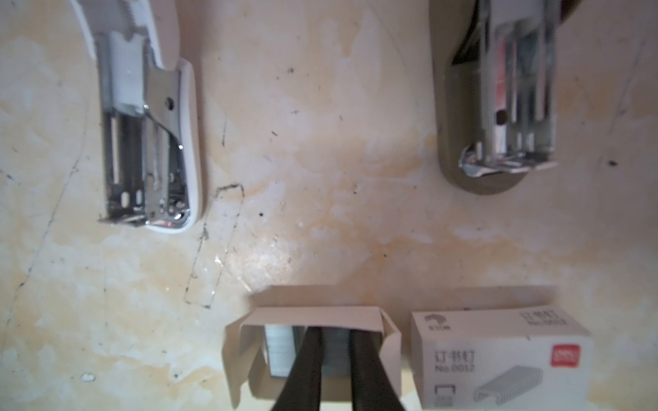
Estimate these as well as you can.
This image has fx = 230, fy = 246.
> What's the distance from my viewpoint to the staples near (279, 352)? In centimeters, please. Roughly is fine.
In camera coordinates, the staples near (279, 352) has a depth of 9 centimeters.
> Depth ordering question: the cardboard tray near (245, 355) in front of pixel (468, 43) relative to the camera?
no
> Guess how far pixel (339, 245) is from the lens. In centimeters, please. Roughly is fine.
The z-distance from the camera to pixel (339, 245) is 9 centimeters.
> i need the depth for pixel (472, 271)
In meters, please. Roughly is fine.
Pixel (472, 271) appears at a camera distance of 0.09 meters.
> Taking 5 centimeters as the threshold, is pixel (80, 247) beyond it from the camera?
yes
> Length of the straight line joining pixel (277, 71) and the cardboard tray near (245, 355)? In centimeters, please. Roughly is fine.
The cardboard tray near (245, 355) lies at a distance from pixel (277, 71) of about 10 centimeters.
